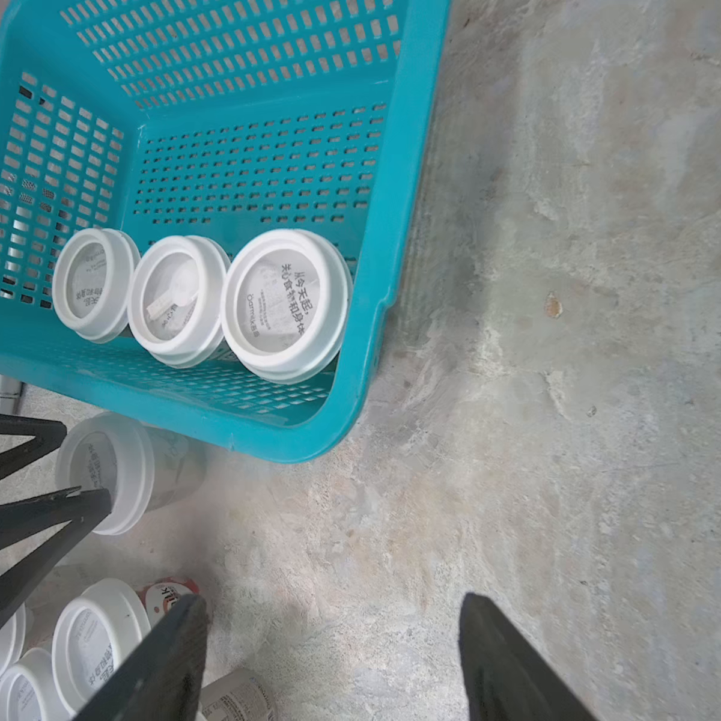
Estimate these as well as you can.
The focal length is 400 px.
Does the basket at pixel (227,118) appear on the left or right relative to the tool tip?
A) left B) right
A
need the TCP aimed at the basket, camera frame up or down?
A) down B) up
B
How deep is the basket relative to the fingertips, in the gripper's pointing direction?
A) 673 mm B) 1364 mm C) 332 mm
C
